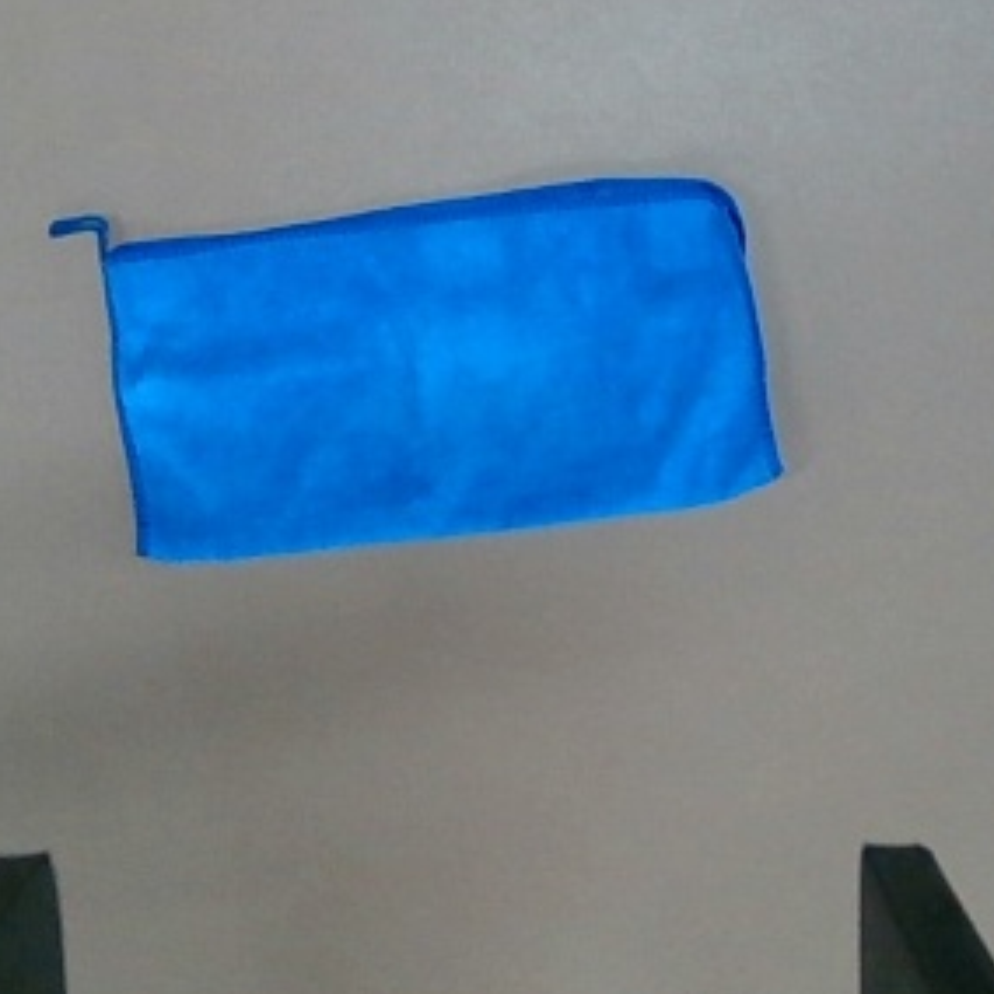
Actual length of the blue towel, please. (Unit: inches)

It comes to about 11.6 inches.

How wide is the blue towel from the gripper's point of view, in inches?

Just about 6.0 inches.

